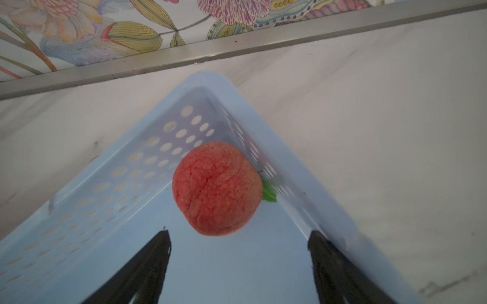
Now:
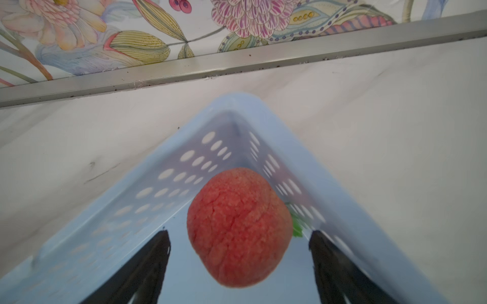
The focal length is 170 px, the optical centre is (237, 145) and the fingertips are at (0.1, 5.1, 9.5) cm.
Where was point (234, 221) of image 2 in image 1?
[207, 181]
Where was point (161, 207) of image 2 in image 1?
[154, 175]
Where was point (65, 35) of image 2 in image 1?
[65, 28]
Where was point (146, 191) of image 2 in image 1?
[136, 157]
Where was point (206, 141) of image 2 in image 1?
[185, 115]
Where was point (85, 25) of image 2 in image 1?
[83, 18]
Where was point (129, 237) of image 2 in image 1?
[128, 202]
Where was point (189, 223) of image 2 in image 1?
[173, 186]
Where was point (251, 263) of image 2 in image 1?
[221, 213]
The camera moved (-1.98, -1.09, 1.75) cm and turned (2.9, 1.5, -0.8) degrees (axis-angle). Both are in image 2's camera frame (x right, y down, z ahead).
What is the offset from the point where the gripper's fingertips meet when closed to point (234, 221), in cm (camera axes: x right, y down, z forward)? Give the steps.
In image 1: (207, 181)
Lens distortion: small
Corrected for the turn = (207, 181) rotated by (-2.9, -1.5, 0.8) degrees = (201, 190)
Disparity in x = 201 - 234 = -33 px
Pixels from centre = 201 - 237 = -36 px
Depth = (focal length * move right - pixels from centre * move ahead) / disparity = (170 * (-1.98) - (-36) * 1.75) / (-33) = (-336.6 - (-63)) / (-33) = -273.6 / (-33) = 8.3 cm
Right of the camera ~ -0.2 cm
Down from the camera ~ 3.4 cm
From the fingertips = (right, down, depth) - fingertips = (-0.2, 3.4, 8.3) - (0.1, 5.1, 9.5) = (-0.3, -1.7, -1.2) cm
Would the fingertips close on that exact spot? no
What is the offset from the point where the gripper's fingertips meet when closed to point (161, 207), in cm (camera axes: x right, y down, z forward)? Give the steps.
In image 1: (154, 175)
Lens distortion: small, but non-square pixels can throw off triangulation
Depth by eye ~ 12.1 cm
Right of the camera ~ -5.4 cm
Down from the camera ~ 4.1 cm
From the fingertips = (right, down, depth) - fingertips = (-5.4, 4.1, 12.1) - (0.1, 5.1, 9.5) = (-5.5, -1.0, 2.6) cm
Would the fingertips close on that exact spot? no
